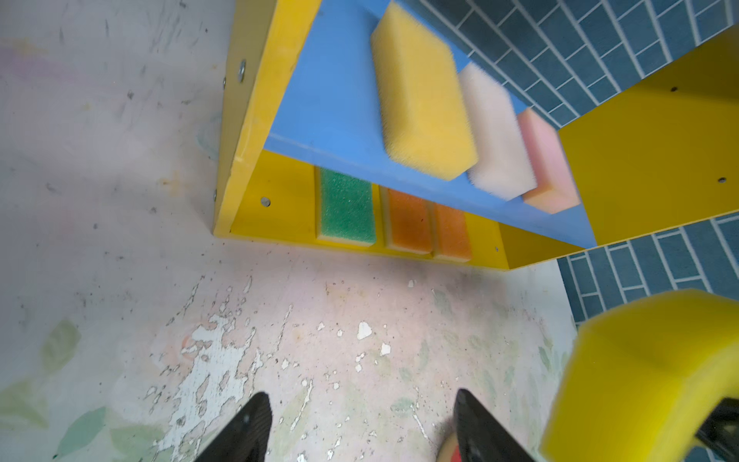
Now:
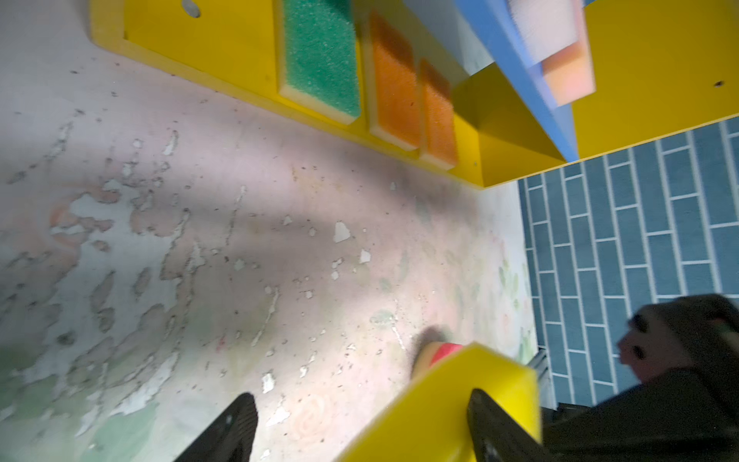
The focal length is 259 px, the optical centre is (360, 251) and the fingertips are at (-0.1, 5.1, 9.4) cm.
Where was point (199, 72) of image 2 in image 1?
[267, 238]
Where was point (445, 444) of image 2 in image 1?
out of view
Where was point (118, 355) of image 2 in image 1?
[206, 434]
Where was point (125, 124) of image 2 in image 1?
[224, 278]
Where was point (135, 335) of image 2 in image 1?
[217, 419]
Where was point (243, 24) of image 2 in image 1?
[295, 200]
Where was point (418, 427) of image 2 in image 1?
out of view
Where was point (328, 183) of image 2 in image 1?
[353, 292]
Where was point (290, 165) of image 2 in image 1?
[324, 283]
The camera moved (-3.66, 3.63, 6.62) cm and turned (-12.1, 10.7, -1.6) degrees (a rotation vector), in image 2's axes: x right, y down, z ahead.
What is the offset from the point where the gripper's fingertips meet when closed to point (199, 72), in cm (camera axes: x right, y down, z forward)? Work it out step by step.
Match in image 1: (267, 238)
Lens distortion: small, but non-square pixels can throw off triangulation
Estimated depth ≈ 16.0 cm
Right of the camera ≈ -9.9 cm
Down from the camera ≈ -10.4 cm
Offset = (right, down, depth) - fingertips = (-9.9, -10.4, 16.0) - (-0.1, 5.1, 9.4) = (-9.8, -15.5, 6.6) cm
Between the fingers? no
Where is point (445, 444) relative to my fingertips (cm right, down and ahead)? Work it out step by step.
Match in image 1: out of view, so can't triangulate
Estimated depth ≈ 8.2 cm
Right of the camera ≈ 2.7 cm
Down from the camera ≈ 5.7 cm
Offset = (right, down, depth) - fingertips = (2.7, 5.7, 8.2) - (-0.1, 5.1, 9.4) = (2.8, 0.6, -1.2) cm
Between the fingers? maybe
